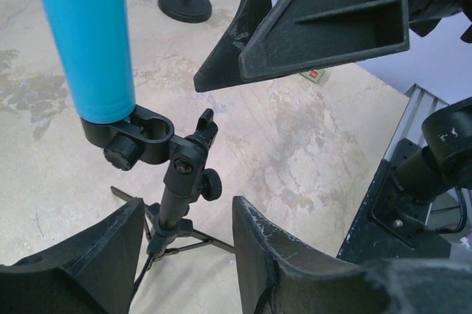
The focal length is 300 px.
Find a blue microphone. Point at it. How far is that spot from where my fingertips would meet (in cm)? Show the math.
Where the fingertips would meet: at (188, 202), depth ≈ 14.8 cm
Blue microphone: at (85, 13), depth ≈ 11.1 cm
Ahead = object depth - fingertip depth = 11.1 - 14.8 = -3.7 cm
Right of the fingertips ≈ -3.7 cm
Down from the fingertips ≈ -7.8 cm
Distance = sqrt(ahead^2 + right^2 + down^2) = sqrt((-3.7)^2 + (-3.7)^2 + (-7.8)^2) = 9.4 cm
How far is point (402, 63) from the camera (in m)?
0.612
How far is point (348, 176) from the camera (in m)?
0.436
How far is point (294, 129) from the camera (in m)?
0.466
